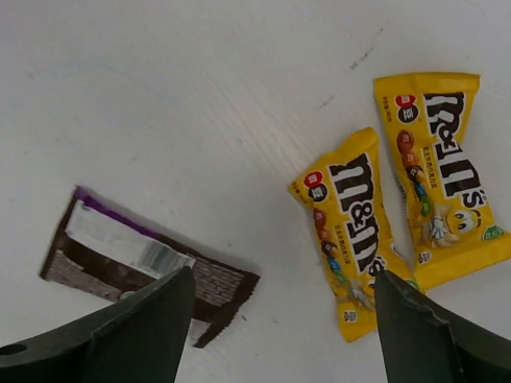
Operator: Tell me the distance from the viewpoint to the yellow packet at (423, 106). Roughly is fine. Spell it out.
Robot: Twenty-five centimetres
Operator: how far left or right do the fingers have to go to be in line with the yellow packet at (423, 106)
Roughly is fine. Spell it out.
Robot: Eight centimetres to the right
